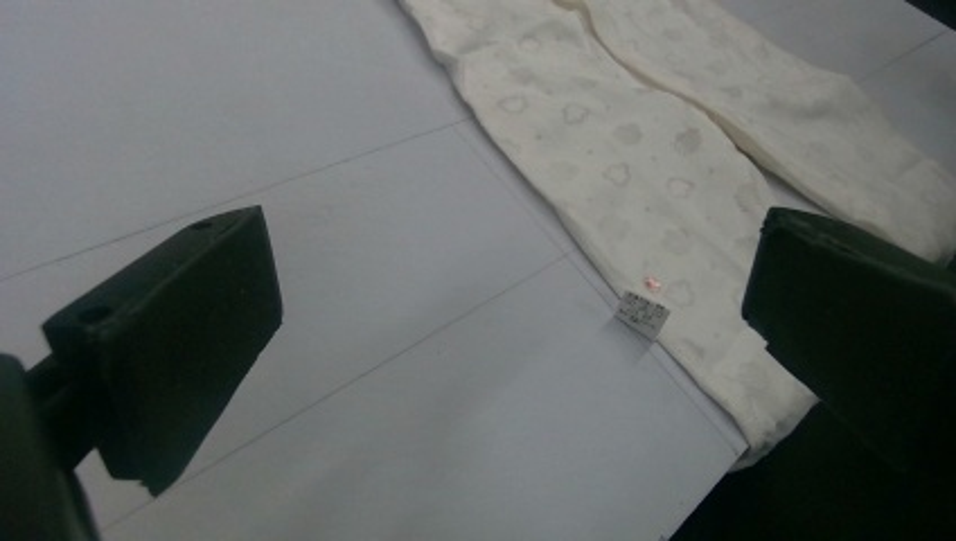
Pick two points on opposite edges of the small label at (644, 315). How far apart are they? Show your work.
True span ≈ 1.9 cm
Endpoints: (621, 302), (662, 325)
Apparent span = √((662 - 621)² + (325 - 302)²) = 47 px
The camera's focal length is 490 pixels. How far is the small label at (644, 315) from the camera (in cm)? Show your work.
Distance = focal length × true span / apparent span = 490 × 1.9 / 47 = 19.8 cm
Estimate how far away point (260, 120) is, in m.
0.227
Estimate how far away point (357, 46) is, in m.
0.270
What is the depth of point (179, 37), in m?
0.243
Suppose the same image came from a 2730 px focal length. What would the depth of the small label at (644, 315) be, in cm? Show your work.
Distance = focal length × true span / apparent span = 2730 × 1.9 / 47 = 110.4 cm
